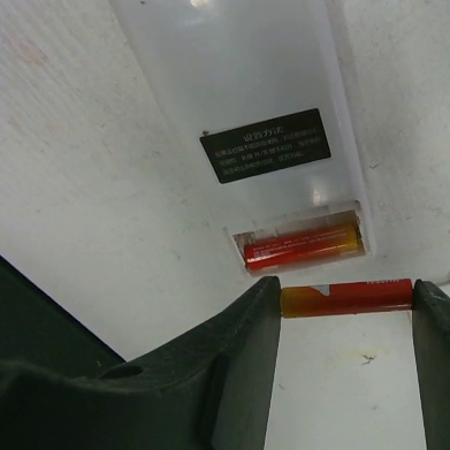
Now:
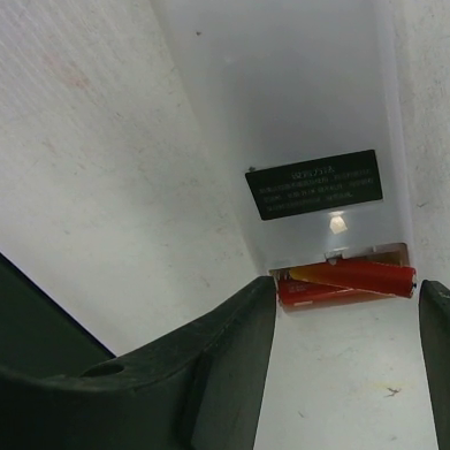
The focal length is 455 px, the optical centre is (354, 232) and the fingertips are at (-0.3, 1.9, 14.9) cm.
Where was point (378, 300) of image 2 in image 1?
[341, 261]
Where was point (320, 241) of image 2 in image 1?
[277, 202]
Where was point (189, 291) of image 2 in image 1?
[161, 265]
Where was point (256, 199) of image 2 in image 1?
[212, 163]
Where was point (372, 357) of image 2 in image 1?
[344, 323]
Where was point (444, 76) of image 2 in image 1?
[381, 38]
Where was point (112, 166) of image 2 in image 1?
[76, 141]
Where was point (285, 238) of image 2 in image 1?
[244, 201]
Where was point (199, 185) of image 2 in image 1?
[161, 157]
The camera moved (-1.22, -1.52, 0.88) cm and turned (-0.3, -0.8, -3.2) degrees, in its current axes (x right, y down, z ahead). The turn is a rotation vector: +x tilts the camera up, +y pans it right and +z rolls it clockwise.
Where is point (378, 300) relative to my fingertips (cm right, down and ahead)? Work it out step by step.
Same point in image 1: (341, 261)
Lens distortion: small
Corrected for the turn = (341, 261) rotated by (0.3, 0.8, 3.2) degrees = (346, 258)
Shift in y = 258 - 300 = -42 px
Pixels from centre = 258 - 232 = 26 px
Depth = (focal length * move down - pixels from centre * move ahead) / shift = (455 * (-1.52) - 26 * 0.88) / (-42) = (-691.6 - 22.88) / (-42) = -714.48 / (-42) = 17.0 cm
Right of the camera = (x - centre x) * depth / focal length = (378 - 354) * 17.0 / 455 = 0.9 cm
Down from the camera = (y - centre y) * depth / focal length = (300 - 232) * 17.0 / 455 = 2.5 cm
Offset = (right, down, depth) - fingertips = (0.9, 2.5, 17.0) - (-0.3, 1.9, 14.9) = (1.2, 0.6, 2.1) cm
If I closed now, would that point be between the fingertips? no
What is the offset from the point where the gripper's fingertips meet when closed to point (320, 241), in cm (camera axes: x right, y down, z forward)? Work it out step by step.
Same point in image 1: (277, 202)
Lens distortion: small
Corrected for the turn = (277, 202) rotated by (0.3, 0.8, 3.2) degrees = (285, 196)
Shift in y = 196 - 241 = -45 px
Pixels from centre = 196 - 232 = -36 px
Depth = (focal length * move down - pixels from centre * move ahead) / shift = (455 * (-1.52) - (-36) * 0.88) / (-45) = (-691.6 - (-31.68)) / (-45) = -659.92 / (-45) = 14.7 cm
Right of the camera = (x - centre x) * depth / focal length = (320 - 354) * 14.7 / 455 = -1.1 cm
Down from the camera = (y - centre y) * depth / focal length = (241 - 232) * 14.7 / 455 = 0.3 cm
Offset = (right, down, depth) - fingertips = (-1.1, 0.3, 14.7) - (-0.3, 1.9, 14.9) = (-0.8, -1.6, -0.2) cm
If I closed now, would that point be between the fingertips? maybe
